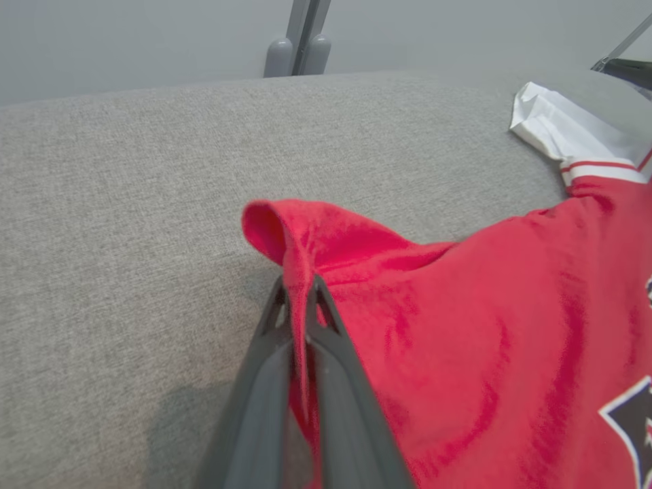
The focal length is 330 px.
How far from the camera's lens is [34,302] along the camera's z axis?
111mm

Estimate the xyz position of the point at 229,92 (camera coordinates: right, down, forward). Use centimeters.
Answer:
(-6.3, -10.0, 21.7)

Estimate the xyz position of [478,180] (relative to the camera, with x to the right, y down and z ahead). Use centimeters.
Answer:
(10.6, -4.5, 23.7)

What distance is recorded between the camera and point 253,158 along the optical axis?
0.184m

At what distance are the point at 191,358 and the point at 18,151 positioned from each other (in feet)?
0.434

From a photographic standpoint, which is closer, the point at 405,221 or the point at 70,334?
the point at 70,334

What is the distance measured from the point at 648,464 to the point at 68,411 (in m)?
0.233

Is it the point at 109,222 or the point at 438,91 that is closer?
the point at 109,222

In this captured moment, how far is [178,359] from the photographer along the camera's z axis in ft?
0.379

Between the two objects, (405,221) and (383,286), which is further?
(405,221)

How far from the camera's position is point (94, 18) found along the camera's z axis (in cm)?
34.9

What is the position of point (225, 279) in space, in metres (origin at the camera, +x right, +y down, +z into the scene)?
(-0.043, 0.015, 0.138)

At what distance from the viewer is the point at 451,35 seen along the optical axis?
2.189 ft

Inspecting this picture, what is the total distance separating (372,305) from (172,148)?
131mm

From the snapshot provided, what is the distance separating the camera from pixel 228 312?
0.131 meters

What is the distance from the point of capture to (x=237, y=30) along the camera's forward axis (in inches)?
17.54

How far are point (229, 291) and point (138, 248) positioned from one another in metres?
0.042

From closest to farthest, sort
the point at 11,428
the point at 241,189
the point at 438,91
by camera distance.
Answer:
the point at 11,428 → the point at 241,189 → the point at 438,91

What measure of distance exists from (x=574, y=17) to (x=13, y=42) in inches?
42.53

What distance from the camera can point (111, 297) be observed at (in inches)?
4.72

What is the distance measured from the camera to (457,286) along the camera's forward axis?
0.505 ft

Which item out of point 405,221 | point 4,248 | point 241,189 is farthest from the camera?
point 405,221

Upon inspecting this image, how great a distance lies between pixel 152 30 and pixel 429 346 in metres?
0.468
